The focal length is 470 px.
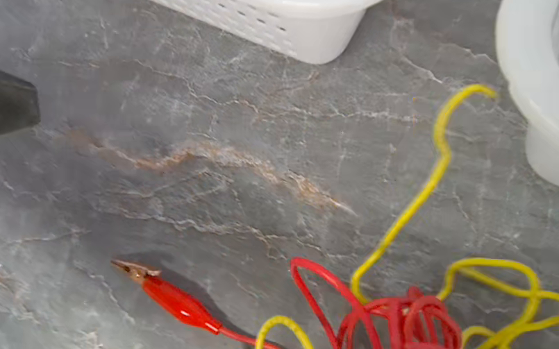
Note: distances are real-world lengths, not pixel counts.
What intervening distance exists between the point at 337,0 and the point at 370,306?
128 millimetres

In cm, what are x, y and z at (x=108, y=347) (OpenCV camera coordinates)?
(-8.6, 8.1, 22.5)

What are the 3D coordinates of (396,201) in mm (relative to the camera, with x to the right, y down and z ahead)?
(55, 12, 231)

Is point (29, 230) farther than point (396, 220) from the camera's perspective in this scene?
Yes

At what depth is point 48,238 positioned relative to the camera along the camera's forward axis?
0.247 m

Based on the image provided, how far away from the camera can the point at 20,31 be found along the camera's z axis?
0.961ft

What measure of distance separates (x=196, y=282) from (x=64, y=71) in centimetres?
15.1

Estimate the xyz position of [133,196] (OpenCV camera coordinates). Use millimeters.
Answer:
(-80, 11, 248)

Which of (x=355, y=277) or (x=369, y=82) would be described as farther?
(x=369, y=82)

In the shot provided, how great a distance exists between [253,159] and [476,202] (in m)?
0.108

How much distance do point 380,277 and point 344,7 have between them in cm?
12.3

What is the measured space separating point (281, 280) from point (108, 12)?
191 mm

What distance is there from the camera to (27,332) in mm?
232

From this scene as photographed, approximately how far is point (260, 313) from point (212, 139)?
0.296ft

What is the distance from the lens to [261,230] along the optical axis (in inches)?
9.23

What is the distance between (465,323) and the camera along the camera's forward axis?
0.212 metres

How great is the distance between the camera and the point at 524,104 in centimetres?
12.9

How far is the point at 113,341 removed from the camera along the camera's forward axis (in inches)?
8.89

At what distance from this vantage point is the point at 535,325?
0.683 feet

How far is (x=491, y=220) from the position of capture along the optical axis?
0.223 meters
